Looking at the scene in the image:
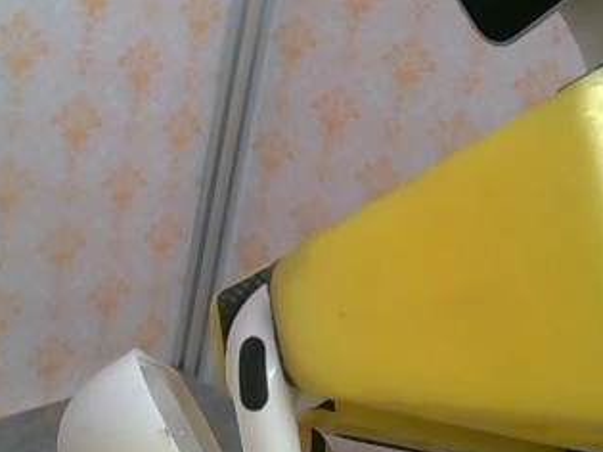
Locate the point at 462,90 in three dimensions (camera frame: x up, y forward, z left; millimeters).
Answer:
(130, 751, -156)

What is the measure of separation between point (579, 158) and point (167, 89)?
30.69 inches

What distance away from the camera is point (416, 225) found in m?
0.075

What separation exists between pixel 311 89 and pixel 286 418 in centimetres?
78.8

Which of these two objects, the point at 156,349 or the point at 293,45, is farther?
the point at 156,349

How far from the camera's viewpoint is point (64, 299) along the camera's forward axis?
0.778 meters

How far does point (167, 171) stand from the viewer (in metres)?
0.852

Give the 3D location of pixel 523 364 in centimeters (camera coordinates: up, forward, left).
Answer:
(-1.3, 7.0, -2.1)

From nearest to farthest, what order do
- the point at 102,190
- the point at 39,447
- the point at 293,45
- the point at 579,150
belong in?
1. the point at 579,150
2. the point at 39,447
3. the point at 102,190
4. the point at 293,45

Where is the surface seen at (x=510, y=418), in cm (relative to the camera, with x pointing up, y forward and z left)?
(-1.9, 7.1, -2.0)

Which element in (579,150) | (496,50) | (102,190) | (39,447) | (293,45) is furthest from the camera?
(293,45)

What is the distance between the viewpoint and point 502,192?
0.072m

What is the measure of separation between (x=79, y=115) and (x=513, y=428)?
712mm

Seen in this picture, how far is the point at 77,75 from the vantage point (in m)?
0.722

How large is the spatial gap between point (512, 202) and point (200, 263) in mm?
854

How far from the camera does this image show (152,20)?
0.777 metres

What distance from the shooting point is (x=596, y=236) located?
69 mm

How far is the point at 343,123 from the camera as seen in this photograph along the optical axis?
0.826 m

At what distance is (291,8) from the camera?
33.62 inches

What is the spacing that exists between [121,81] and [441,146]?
326 millimetres

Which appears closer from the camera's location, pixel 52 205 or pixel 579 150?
pixel 579 150

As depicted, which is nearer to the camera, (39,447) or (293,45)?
(39,447)

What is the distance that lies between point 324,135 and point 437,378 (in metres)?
0.777
